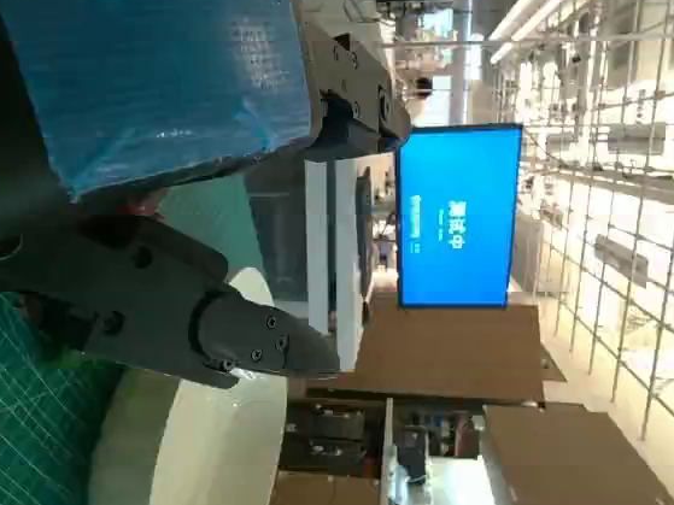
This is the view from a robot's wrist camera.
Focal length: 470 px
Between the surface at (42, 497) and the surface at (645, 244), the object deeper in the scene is the surface at (645, 244).
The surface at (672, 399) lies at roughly 11 feet from the camera.
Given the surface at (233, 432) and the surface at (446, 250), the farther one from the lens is the surface at (446, 250).
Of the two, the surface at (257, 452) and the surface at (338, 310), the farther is the surface at (338, 310).
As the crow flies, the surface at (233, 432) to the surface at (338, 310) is 3 feet.
